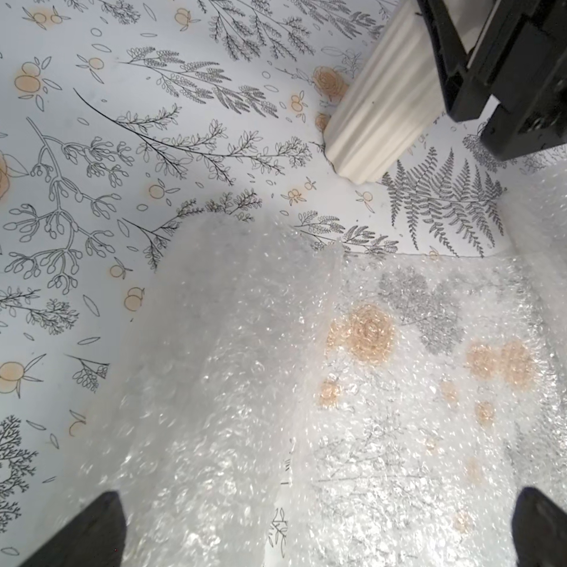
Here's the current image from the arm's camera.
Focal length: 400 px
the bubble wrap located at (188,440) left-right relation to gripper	left
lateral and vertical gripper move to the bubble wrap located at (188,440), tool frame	left: 2.0 inches and down: 1.5 inches
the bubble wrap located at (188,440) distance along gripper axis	2.2 inches
